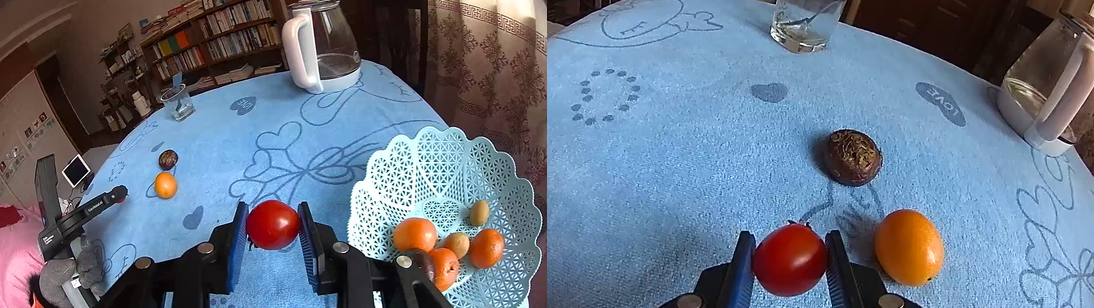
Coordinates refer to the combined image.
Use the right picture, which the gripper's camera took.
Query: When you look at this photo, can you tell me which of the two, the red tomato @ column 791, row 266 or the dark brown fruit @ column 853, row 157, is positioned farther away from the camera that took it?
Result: The dark brown fruit.
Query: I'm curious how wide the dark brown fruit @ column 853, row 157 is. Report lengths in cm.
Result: 4.1 cm.
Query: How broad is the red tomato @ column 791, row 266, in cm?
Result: 2.7 cm.
